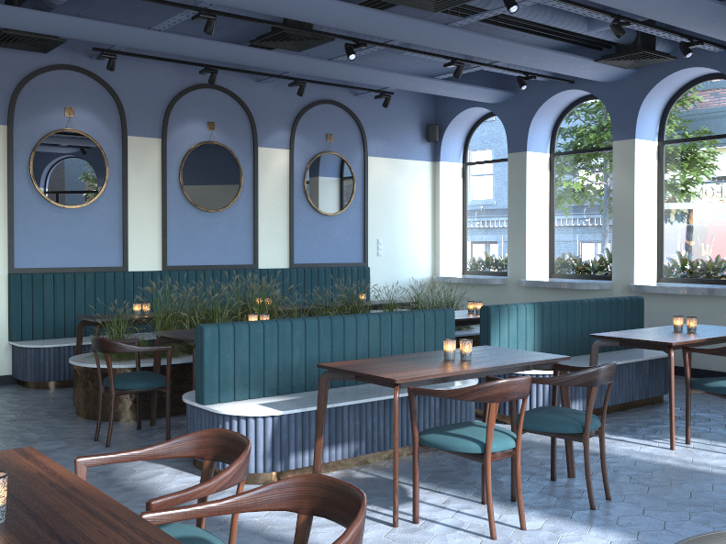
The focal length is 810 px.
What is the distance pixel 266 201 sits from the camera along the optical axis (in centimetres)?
1026

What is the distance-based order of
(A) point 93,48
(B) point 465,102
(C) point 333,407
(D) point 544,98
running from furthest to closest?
(B) point 465,102, (D) point 544,98, (A) point 93,48, (C) point 333,407

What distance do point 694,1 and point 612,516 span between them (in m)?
4.40

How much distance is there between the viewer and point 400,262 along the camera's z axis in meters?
11.7

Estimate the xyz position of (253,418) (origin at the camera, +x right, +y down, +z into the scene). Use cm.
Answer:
(-65, 88, 486)

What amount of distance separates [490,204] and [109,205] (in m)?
5.54

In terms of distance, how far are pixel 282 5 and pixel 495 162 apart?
5.88m

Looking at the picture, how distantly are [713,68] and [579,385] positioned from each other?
18.9ft

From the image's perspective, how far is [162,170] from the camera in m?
9.33

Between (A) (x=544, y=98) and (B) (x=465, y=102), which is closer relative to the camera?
(A) (x=544, y=98)

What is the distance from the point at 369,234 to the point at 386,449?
6152 millimetres

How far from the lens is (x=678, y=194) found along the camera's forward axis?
9.66 m

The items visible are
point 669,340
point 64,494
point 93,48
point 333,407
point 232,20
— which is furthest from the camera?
point 232,20

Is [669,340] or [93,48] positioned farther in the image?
[93,48]

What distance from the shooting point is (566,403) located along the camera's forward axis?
5.10m

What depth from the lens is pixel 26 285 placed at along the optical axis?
834cm

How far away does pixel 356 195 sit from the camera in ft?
36.7

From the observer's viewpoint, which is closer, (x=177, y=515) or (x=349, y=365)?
(x=177, y=515)

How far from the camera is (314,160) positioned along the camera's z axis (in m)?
10.7

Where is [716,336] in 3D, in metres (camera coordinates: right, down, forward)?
(2.67, 0.49, 6.26)

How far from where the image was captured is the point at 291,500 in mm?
2337

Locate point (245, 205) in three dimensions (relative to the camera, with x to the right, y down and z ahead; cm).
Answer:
(-146, -82, 1007)

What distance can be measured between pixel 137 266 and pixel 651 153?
616cm
